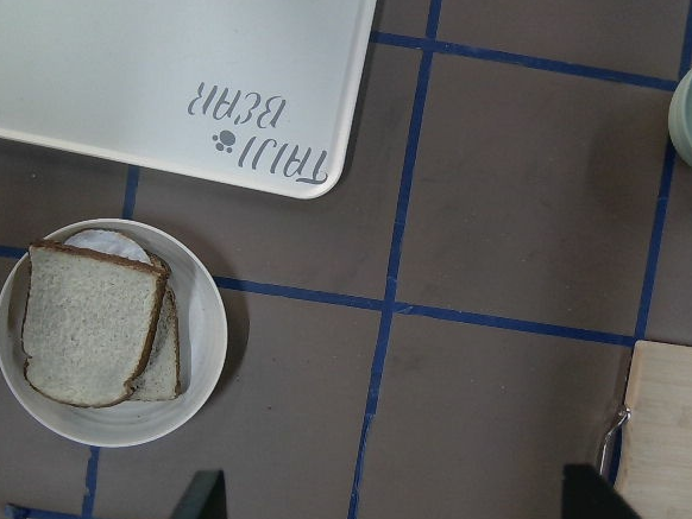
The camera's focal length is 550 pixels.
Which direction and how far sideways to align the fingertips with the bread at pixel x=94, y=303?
Left 22.4 cm

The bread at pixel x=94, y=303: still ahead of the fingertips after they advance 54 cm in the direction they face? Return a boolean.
False

